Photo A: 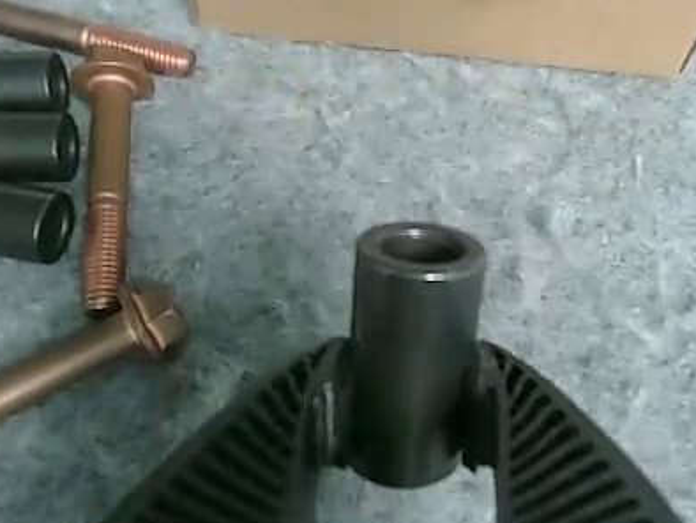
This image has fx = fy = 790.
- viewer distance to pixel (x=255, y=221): 21.5 cm
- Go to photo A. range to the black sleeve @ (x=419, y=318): 11.6 cm
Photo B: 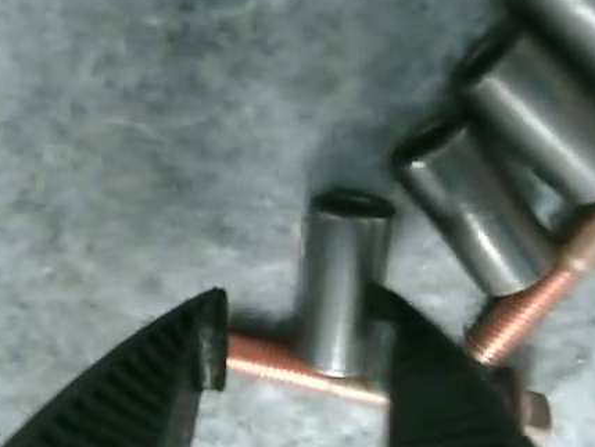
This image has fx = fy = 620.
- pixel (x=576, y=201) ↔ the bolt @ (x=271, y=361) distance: 6.9 cm
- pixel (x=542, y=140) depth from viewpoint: 11.6 cm
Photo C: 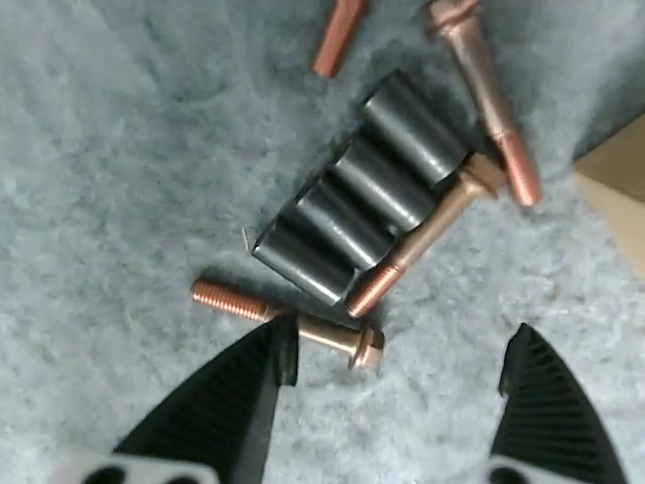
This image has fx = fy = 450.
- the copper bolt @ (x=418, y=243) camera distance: 16.1 cm
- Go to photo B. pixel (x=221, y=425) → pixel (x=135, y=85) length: 8.0 cm
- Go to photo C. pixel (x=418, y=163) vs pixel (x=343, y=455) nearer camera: pixel (x=418, y=163)
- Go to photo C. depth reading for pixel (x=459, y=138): 14.4 cm
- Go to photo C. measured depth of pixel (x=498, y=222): 16.7 cm
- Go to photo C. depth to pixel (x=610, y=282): 17.7 cm
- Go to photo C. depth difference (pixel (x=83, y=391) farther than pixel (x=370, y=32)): 4.8 cm
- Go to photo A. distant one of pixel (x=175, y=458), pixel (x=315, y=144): pixel (x=315, y=144)
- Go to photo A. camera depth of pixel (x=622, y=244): 21.3 cm
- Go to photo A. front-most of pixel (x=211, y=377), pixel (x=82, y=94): pixel (x=211, y=377)
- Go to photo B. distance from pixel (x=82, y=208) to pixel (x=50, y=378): 4.2 cm
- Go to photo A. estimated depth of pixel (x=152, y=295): 19.4 cm
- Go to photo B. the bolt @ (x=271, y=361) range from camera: 13.5 cm
